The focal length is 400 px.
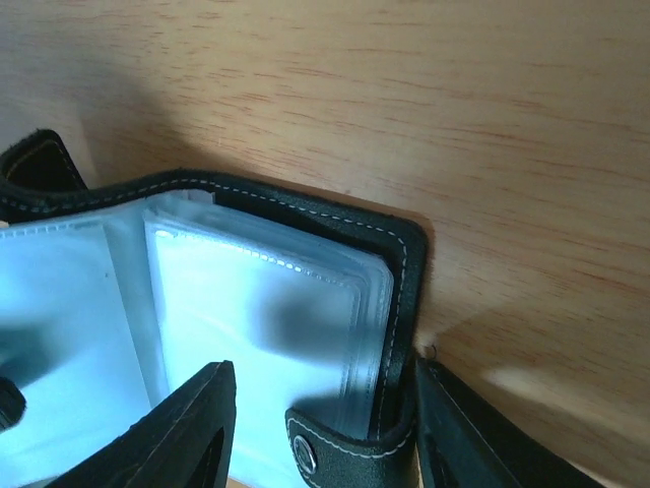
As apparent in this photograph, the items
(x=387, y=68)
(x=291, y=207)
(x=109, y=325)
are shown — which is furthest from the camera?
(x=109, y=325)

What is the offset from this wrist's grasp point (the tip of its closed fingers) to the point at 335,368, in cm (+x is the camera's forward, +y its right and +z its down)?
(0.1, 0.3, -0.3)

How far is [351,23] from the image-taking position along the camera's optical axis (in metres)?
0.074

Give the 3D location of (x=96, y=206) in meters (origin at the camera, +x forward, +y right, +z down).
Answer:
(0.105, -0.060, -0.009)

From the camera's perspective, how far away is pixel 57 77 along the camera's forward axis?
138mm

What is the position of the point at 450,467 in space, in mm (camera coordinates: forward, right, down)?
(73, 24, 42)

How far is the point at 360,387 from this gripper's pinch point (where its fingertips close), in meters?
0.009

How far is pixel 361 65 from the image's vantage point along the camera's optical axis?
3.00 inches

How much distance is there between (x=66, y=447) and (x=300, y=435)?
0.248ft

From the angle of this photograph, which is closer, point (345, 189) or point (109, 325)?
point (345, 189)

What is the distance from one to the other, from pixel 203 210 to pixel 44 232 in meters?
0.039

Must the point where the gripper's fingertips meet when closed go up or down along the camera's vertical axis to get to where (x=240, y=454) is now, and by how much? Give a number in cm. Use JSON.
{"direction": "down", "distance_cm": 3.9}

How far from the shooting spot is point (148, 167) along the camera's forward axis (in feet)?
0.418

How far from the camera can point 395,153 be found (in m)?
0.079

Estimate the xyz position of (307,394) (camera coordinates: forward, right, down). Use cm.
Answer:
(10.5, -0.4, 4.0)

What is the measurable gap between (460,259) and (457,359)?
25 mm

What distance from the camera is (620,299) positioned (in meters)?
0.067

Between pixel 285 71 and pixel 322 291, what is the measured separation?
0.160ft

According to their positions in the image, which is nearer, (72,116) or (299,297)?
(299,297)

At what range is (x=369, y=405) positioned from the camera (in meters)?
0.098

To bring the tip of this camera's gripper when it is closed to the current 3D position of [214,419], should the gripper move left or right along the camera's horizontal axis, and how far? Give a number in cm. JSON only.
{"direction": "left", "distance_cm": 2.2}

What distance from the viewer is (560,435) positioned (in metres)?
0.083

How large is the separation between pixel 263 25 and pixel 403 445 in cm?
9.6

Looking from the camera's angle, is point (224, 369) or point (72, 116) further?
point (72, 116)

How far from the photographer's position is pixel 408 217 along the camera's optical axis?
8.3cm

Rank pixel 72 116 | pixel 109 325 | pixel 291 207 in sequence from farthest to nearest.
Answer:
pixel 72 116 > pixel 109 325 > pixel 291 207
